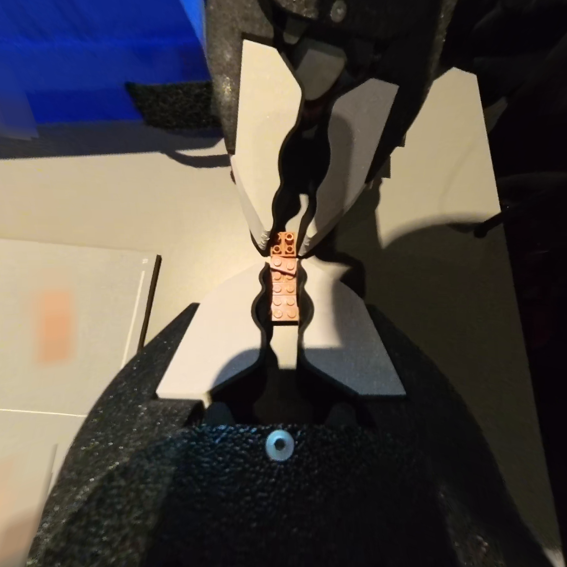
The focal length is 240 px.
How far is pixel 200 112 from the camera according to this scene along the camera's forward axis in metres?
0.142

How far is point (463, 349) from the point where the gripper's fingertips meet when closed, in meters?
0.126

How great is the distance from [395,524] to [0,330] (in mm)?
203

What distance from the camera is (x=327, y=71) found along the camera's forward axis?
0.116 metres

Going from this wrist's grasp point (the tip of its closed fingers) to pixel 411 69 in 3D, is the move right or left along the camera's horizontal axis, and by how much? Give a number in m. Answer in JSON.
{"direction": "right", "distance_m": 0.055}

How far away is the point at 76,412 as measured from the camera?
0.127 meters

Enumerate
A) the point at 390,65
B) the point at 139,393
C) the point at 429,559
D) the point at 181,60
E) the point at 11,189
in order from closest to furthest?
the point at 429,559
the point at 139,393
the point at 390,65
the point at 181,60
the point at 11,189

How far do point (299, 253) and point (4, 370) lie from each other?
0.584ft

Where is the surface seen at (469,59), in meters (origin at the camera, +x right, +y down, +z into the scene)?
(0.160, -0.193, 0.205)

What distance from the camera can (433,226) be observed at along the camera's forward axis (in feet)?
0.556

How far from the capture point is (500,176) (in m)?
0.192

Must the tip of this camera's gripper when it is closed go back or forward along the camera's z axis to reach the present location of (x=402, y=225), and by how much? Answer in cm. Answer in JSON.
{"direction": "forward", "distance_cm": 2.5}

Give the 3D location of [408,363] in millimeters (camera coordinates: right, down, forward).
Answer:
(37, 24, 71)

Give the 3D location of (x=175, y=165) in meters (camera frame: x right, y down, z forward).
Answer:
(-0.076, -0.084, 0.169)

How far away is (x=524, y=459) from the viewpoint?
0.138 m

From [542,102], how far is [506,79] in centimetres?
5.5

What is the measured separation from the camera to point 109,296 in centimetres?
14.2

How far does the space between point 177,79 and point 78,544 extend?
0.669 ft

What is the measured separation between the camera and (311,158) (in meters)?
0.176

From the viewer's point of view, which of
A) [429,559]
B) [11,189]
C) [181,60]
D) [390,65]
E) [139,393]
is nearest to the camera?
[429,559]

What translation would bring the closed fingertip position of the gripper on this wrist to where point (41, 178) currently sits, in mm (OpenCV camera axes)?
(-162, -60, 18)

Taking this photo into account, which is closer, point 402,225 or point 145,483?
point 145,483

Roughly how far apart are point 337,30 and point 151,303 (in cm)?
16.0

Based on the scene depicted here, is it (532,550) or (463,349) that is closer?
(532,550)

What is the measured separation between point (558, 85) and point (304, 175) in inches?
7.32

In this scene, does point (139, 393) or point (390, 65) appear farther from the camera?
point (390, 65)

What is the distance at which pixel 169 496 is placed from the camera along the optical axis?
42 mm
